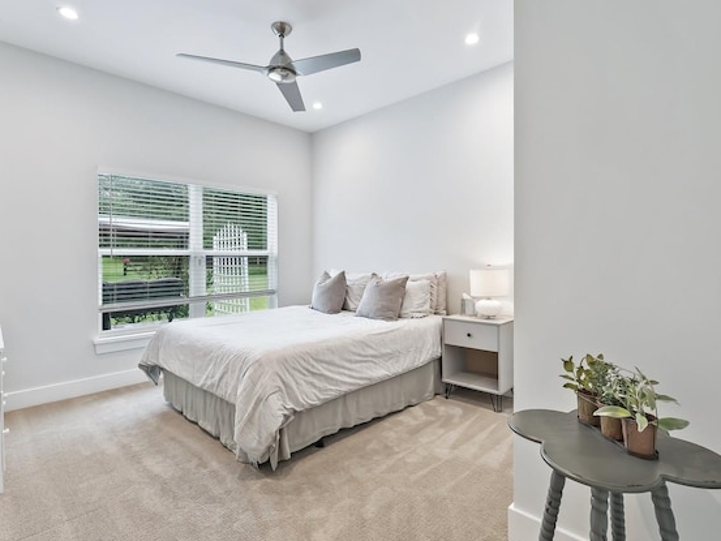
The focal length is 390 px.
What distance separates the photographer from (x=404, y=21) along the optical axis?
110 inches

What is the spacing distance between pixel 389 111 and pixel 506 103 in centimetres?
141

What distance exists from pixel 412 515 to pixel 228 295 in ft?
11.0

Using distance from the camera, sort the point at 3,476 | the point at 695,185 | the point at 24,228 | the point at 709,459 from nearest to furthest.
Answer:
the point at 709,459 < the point at 695,185 < the point at 3,476 < the point at 24,228

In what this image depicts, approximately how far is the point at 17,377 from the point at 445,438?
3414mm

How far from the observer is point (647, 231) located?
4.53ft

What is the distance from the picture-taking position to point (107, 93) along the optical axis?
11.8 ft

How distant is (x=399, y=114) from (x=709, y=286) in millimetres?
3642

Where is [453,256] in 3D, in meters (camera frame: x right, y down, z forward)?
(0.93, -0.15, 3.97)

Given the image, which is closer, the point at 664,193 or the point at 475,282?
the point at 664,193

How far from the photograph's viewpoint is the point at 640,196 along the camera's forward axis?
1.39 m

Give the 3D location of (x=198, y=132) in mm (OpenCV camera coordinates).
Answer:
(-1757, -1508, 4208)

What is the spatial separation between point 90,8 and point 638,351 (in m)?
3.75

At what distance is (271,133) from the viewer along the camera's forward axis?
4.89 m

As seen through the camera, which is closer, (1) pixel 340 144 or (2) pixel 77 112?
(2) pixel 77 112

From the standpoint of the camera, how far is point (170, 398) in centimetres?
327

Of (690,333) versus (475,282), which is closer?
(690,333)

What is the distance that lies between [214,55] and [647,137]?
324cm

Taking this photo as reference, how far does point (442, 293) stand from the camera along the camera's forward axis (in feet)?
12.8

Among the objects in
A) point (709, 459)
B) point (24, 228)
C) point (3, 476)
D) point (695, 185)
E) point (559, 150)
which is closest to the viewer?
point (709, 459)

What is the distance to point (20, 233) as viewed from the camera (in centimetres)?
319

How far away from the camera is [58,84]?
332cm

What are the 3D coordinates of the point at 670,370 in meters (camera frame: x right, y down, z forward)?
(1.06, 0.34, 1.36)
